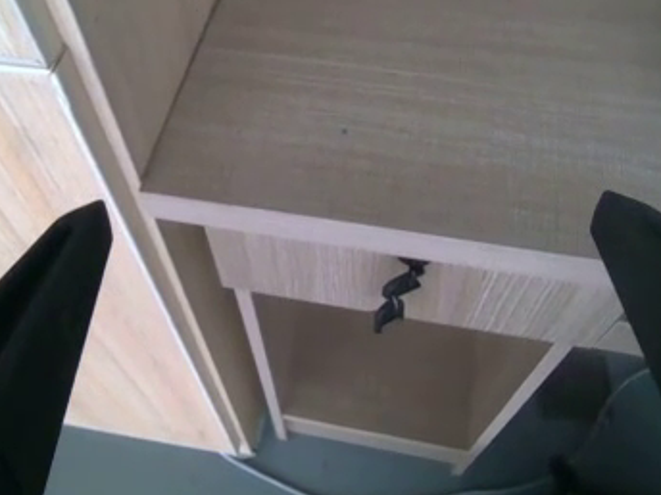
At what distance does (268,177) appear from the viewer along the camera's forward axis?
1.278 ft

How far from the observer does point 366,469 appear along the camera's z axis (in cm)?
99.6

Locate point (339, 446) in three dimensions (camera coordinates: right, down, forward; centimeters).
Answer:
(1.2, 31.8, 101.2)

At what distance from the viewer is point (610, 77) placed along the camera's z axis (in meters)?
0.442

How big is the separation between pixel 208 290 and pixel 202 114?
204mm

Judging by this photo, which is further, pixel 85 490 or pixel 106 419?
pixel 85 490

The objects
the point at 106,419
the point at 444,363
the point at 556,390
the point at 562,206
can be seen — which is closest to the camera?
the point at 562,206

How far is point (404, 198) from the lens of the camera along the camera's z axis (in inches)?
15.13

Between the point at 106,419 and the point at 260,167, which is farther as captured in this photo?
the point at 106,419

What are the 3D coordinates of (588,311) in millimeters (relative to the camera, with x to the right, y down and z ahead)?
(181, 45, 455)

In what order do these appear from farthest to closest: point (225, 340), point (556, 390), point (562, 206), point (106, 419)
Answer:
1. point (556, 390)
2. point (106, 419)
3. point (225, 340)
4. point (562, 206)

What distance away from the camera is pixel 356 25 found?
0.454m

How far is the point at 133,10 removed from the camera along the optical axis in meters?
0.339

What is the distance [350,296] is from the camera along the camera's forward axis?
0.491 meters

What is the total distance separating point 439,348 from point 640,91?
600mm

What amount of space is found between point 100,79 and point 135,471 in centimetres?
82.9

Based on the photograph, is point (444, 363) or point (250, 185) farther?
point (444, 363)

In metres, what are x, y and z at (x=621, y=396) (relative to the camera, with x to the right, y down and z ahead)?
(0.474, 0.244, 1.061)

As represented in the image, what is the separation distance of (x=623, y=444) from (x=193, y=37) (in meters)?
0.931

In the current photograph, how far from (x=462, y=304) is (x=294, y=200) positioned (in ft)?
0.542

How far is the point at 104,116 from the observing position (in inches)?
13.14

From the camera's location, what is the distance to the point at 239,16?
45.5 cm
